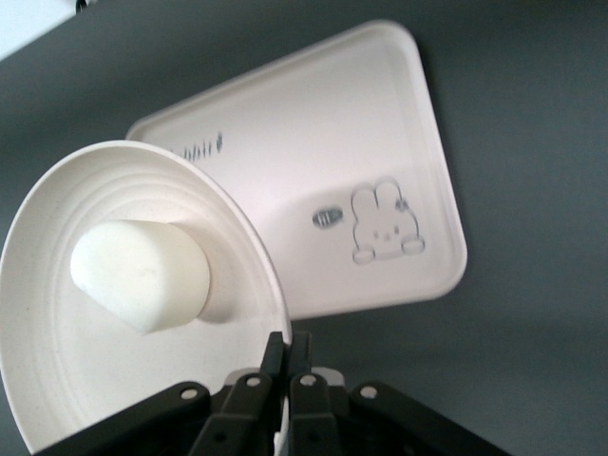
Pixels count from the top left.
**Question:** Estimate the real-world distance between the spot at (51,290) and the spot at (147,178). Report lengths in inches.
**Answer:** 4.1in

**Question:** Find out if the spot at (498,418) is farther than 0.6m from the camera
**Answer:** Nope

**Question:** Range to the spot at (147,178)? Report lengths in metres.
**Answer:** 0.206m

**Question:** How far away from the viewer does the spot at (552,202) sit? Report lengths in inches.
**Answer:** 10.2in

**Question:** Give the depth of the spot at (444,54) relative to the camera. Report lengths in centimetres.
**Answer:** 28.1cm

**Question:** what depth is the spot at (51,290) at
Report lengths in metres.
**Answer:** 0.233m

